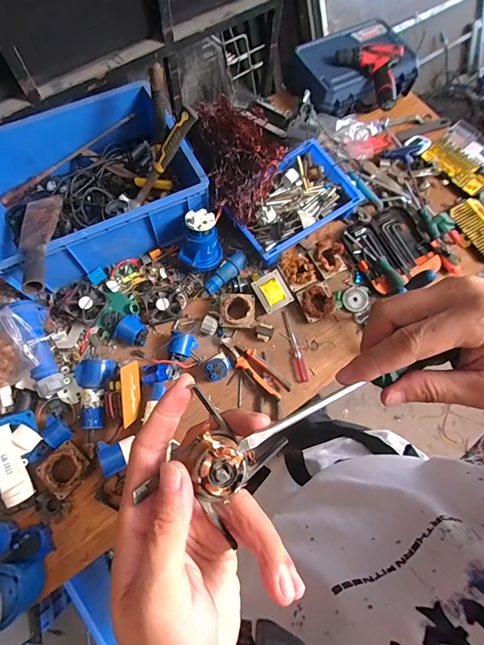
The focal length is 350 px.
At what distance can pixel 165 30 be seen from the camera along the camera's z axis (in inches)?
34.43

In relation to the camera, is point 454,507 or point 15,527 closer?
point 454,507

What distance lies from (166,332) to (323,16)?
5.584ft

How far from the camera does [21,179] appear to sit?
0.897m

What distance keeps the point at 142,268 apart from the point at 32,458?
1.575 ft

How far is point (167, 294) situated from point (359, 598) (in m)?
0.708

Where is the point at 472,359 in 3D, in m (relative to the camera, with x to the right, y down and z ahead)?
(0.134, 0.022, 0.207)

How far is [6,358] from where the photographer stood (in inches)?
27.01

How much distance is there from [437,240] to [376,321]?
0.908 meters

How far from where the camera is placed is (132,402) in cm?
75.2

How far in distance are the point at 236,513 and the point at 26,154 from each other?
1.013m

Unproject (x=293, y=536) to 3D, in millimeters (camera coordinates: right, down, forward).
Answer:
(55, 229, 388)

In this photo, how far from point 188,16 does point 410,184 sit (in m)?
0.763

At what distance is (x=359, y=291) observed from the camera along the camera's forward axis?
904 mm

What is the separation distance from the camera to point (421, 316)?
0.701 feet

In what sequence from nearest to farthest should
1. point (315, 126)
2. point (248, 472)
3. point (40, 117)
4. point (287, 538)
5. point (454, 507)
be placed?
point (248, 472), point (454, 507), point (287, 538), point (40, 117), point (315, 126)

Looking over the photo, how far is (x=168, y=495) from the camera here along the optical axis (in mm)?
175

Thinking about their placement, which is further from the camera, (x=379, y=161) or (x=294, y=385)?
(x=379, y=161)

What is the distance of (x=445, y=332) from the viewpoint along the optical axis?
0.627ft

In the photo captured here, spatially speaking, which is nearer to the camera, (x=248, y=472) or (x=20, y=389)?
(x=248, y=472)

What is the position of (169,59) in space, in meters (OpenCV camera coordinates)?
(-0.199, -0.724, 0.943)

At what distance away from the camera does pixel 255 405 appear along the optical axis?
2.675ft

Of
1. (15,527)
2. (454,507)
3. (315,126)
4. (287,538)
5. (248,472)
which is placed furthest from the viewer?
(315,126)
